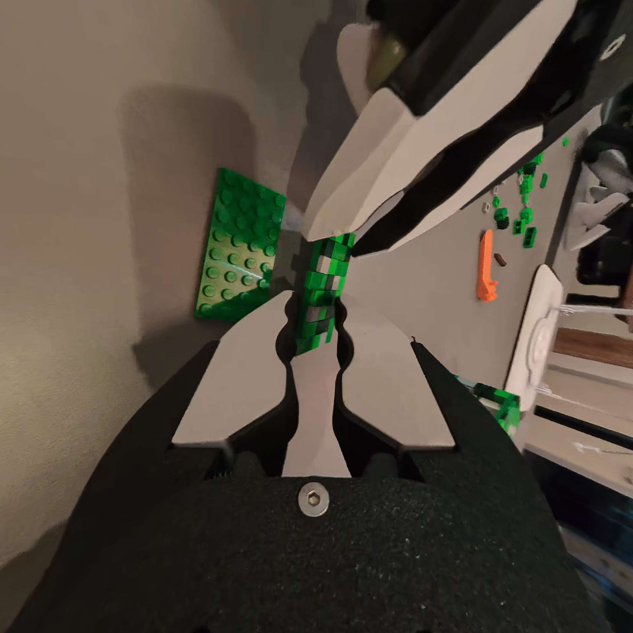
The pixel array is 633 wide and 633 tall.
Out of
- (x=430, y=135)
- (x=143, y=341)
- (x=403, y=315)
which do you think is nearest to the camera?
(x=430, y=135)

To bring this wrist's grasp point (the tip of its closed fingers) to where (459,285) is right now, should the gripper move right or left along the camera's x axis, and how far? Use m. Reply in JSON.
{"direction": "right", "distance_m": 0.136}

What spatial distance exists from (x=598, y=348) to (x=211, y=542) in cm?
264.1

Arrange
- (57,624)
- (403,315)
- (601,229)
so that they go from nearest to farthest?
1. (57,624)
2. (403,315)
3. (601,229)

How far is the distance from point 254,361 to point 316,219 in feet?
0.185

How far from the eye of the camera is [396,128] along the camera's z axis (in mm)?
72

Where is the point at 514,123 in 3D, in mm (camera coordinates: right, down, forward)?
(74, -73, 100)

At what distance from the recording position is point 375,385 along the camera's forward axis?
0.253 feet

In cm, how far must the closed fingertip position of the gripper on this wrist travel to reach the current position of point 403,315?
9.4

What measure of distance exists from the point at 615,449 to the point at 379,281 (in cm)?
382.3

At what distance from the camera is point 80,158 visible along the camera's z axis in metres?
0.088

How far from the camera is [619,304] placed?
1281mm

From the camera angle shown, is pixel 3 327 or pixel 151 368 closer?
pixel 3 327

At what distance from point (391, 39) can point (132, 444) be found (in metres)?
0.123

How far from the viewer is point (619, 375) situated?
8.494ft

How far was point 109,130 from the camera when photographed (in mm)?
91

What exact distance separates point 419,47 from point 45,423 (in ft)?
0.524

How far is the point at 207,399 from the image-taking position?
7.2 cm

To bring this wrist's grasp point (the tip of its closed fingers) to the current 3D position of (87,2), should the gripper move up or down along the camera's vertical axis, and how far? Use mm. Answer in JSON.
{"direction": "up", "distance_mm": 88}

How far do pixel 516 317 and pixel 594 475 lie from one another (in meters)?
3.691

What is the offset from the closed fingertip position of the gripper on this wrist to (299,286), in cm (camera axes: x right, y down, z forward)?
(-0.9, -0.6, 0.3)

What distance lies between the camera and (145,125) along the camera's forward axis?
0.316ft

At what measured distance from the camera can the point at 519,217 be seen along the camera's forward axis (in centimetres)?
31.2

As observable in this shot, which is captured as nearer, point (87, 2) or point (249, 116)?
point (87, 2)

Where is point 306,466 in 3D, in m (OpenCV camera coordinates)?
(-0.007, 0.097, 0.172)

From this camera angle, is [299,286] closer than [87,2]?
No

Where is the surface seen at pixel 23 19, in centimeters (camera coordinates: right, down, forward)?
(-8.4, -8.5, 7.6)
